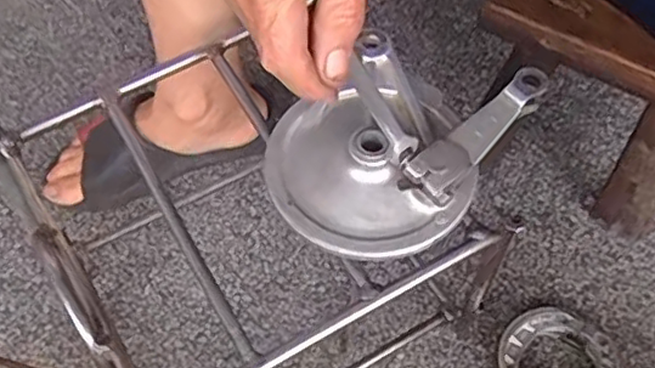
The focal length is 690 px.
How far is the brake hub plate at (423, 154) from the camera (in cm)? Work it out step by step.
Edge pixels: (271, 199), (546, 77)
Physical size ≈ 18.4 cm
Size in pixels = sqrt((546 - 271)^2 + (199 - 77)^2) = 301 px
Distance from the camera = focal length * physical size / size in pixels = 690 * 18.4 / 301 = 42.2 cm
